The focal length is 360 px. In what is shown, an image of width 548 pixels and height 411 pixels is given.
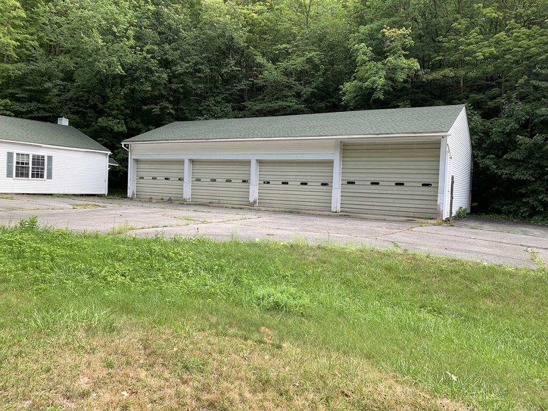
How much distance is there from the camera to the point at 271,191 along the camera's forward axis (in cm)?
1711

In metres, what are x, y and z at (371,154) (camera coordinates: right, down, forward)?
(4.02, -2.09, 14.84)

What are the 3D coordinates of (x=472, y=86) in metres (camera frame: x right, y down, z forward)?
(11.63, -6.95, 21.02)

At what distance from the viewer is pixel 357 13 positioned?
85.3ft

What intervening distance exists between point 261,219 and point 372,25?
1714 cm

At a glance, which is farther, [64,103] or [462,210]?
[64,103]

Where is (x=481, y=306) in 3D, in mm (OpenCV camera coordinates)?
(2375, 1153, 4094)

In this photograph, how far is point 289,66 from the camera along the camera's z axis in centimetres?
2478

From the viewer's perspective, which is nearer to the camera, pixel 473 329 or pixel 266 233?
pixel 473 329

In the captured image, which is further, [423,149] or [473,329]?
[423,149]

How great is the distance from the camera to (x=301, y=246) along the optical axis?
647cm

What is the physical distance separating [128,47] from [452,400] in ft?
88.4

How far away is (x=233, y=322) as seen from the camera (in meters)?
3.39

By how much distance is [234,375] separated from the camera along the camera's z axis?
2.43 metres

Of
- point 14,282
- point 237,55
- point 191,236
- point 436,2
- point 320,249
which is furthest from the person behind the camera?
point 237,55

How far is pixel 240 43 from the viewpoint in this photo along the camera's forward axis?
2647 cm

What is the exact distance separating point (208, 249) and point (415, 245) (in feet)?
14.2

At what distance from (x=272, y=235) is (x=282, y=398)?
598 cm

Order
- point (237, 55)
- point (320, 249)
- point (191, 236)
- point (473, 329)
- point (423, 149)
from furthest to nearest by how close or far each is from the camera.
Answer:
point (237, 55) > point (423, 149) > point (191, 236) > point (320, 249) > point (473, 329)

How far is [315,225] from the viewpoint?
10898mm

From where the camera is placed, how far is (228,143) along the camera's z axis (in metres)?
18.0

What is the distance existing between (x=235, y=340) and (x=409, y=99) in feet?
71.9

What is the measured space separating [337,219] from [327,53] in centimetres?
1698
